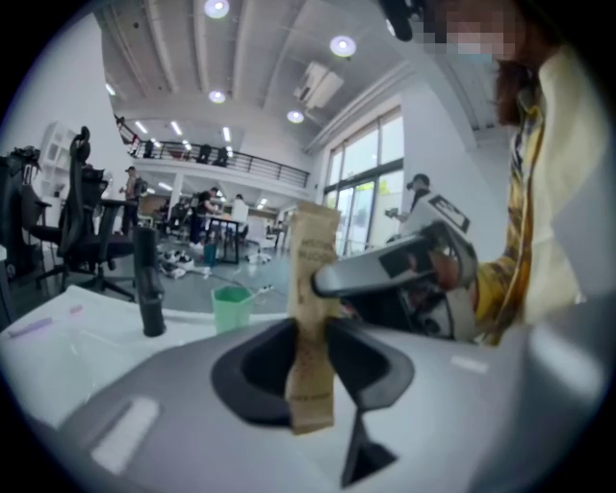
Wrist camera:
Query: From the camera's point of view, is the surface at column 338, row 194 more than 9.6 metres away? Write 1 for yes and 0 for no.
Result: 0
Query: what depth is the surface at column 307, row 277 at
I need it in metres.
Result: 0.12 metres
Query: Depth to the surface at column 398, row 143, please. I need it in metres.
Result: 2.63 metres
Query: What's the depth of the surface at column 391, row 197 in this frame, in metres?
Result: 2.89 metres
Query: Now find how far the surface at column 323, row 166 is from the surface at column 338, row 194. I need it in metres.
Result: 1.60 metres
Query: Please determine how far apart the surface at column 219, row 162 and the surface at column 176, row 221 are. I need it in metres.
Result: 2.92 metres
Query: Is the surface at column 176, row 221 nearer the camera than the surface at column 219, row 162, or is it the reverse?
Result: the surface at column 176, row 221
